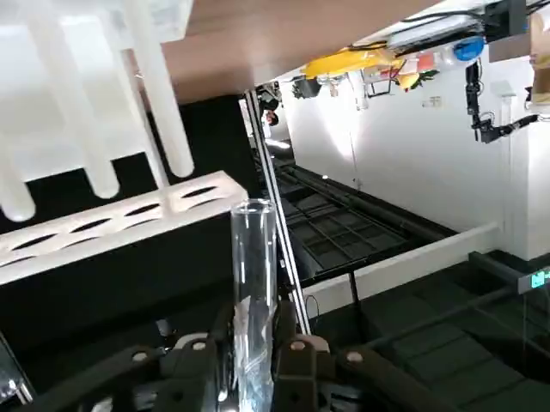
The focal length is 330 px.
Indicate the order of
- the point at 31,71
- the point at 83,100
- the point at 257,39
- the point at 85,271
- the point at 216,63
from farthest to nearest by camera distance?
the point at 85,271 → the point at 216,63 → the point at 257,39 → the point at 31,71 → the point at 83,100

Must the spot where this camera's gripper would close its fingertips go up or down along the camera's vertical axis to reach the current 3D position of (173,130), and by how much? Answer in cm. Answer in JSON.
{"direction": "up", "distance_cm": 8.1}

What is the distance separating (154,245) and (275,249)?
4.257 ft

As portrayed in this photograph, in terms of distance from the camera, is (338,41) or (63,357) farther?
(63,357)

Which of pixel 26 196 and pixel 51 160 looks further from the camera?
pixel 51 160

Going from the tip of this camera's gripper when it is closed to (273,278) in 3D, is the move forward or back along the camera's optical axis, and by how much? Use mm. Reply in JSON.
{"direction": "back", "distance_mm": 19}

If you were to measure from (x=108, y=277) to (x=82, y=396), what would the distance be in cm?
139.3

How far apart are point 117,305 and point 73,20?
142.9 cm

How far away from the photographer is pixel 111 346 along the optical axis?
138.3 cm

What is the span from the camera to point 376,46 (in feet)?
2.153

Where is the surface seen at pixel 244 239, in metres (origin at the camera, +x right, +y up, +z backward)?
(-0.013, -0.011, -0.131)

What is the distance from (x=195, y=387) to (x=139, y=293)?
56.15 inches

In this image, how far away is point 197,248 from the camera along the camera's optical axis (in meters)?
1.382

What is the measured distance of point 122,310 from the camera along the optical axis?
53.70 inches

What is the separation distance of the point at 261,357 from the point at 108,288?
1386 millimetres

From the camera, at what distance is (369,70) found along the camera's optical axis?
94.4 cm

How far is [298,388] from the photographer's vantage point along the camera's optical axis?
0.264ft

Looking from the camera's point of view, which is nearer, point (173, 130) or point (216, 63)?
point (173, 130)

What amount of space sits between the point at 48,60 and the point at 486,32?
2.076 ft

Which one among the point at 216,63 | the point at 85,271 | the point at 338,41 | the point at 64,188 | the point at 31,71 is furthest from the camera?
the point at 85,271

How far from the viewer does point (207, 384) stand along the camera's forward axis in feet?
0.322

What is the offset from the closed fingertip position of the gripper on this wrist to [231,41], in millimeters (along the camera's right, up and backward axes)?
(-31, 199, -134)

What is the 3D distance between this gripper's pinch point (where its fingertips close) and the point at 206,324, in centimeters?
142.7

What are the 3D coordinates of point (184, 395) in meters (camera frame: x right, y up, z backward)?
(-0.022, -0.044, -0.079)

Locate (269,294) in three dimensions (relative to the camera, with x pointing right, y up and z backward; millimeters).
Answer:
(-3, -34, -136)

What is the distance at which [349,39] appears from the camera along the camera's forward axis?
45.6 cm

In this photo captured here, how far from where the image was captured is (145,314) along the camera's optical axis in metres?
1.395
